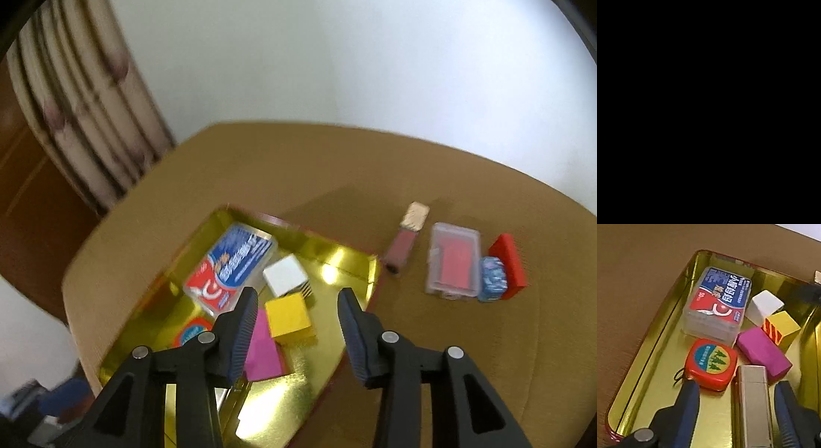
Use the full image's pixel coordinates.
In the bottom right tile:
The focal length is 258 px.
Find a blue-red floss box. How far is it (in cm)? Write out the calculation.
Pixel: (716, 310)
Opposite edges: (690, 297), (745, 313)
Size in pixels = √((745 − 690)² + (313 − 297)²) = 57 px
Physical size ≈ 5.8 cm
Distance from the camera = focal length × physical size ÷ size in pixels = 258 × 5.8 ÷ 57 = 26.3 cm
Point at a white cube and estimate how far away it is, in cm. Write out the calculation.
Pixel: (765, 305)
Opposite edges: (749, 320), (774, 295)
Size in pixels = √((774 − 749)² + (320 − 295)²) = 35 px
Physical size ≈ 4.2 cm
Distance from the camera = focal length × physical size ÷ size in pixels = 258 × 4.2 ÷ 35 = 31.0 cm
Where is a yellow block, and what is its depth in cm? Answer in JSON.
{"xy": [784, 328], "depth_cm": 27.0}
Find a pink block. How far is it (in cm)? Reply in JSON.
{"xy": [763, 356], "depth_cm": 25.4}
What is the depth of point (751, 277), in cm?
31.7
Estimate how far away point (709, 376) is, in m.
0.221
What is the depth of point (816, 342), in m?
0.291
